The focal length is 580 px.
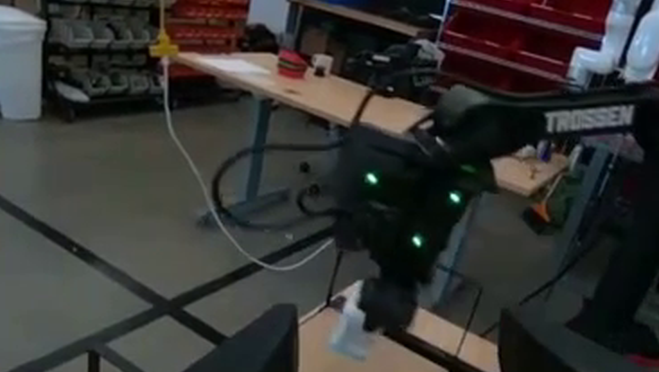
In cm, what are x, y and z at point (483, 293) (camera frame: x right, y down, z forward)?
(77.8, 54.3, 286.1)

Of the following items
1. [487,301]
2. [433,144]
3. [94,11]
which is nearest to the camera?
[433,144]

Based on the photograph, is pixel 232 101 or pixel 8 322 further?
pixel 232 101

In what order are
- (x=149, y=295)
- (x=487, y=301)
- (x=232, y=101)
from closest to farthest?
(x=149, y=295)
(x=487, y=301)
(x=232, y=101)

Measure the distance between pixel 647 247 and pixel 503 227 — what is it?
127.72 inches

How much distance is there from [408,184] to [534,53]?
4667 millimetres

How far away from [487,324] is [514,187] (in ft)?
2.643

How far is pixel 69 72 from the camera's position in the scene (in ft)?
13.569

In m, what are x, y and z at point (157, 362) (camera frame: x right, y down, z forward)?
(-0.593, 0.609, 1.983)

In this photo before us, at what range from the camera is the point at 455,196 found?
0.535 meters

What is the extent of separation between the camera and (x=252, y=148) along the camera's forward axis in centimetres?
332.6

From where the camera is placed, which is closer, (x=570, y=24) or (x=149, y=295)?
(x=149, y=295)

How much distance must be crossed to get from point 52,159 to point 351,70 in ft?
5.823

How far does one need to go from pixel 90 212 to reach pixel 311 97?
4.036 feet

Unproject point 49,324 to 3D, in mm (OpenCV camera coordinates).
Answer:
(-989, 491, 2054)

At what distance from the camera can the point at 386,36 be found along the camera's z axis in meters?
5.168

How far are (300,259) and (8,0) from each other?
3118 millimetres

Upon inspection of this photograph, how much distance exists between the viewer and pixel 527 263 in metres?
3.313

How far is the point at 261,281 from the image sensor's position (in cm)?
262.5

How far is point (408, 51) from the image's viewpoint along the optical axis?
3262 mm

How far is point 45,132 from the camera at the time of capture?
3770 millimetres

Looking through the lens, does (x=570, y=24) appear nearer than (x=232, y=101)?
Yes

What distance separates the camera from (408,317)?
540mm
